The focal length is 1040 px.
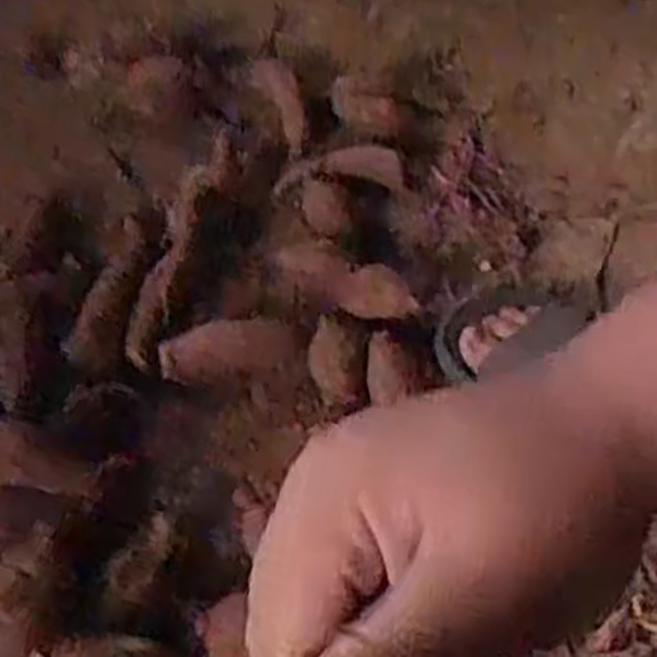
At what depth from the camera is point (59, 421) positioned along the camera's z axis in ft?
2.872

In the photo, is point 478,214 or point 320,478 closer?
point 320,478

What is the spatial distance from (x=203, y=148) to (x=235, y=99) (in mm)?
82

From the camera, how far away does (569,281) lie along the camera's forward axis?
0.965 metres

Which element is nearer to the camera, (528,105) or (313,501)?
(313,501)

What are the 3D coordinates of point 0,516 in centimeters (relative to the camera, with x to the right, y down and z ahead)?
(-25.3, 14.5, 81.3)

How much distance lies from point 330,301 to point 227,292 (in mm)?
101

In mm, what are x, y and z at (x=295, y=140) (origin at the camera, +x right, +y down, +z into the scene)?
(-34, -196, 1076)

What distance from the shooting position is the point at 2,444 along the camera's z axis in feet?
2.691

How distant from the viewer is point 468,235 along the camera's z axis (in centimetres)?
100.6

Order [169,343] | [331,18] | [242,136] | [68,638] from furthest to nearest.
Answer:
1. [331,18]
2. [242,136]
3. [169,343]
4. [68,638]

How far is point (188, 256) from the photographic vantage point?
952 mm

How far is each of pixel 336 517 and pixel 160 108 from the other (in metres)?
0.925

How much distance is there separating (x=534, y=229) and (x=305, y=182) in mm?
228

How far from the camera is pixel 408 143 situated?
3.426ft

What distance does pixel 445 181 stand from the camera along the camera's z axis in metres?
1.031

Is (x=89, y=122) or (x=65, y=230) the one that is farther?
(x=89, y=122)

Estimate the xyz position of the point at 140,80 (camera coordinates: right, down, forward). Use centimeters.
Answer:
(-20.1, -26.6, 110.3)

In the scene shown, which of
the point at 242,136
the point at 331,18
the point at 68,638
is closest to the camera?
the point at 68,638

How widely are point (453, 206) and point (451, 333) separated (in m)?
0.160

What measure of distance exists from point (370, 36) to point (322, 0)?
0.267 feet

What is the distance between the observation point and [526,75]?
1.148 m

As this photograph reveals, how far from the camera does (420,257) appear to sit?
1009 mm
